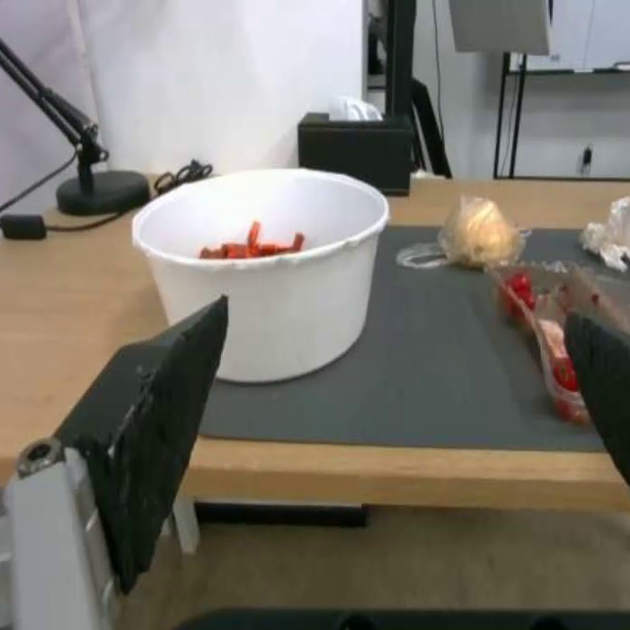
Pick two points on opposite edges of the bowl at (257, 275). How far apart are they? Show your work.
Physical size ≈ 18.0 cm
Endpoints: (152, 275), (372, 275)
Size in pixels = 372 - 152 = 220 px
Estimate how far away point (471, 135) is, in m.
2.993
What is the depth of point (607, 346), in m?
0.101
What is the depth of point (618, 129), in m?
2.970
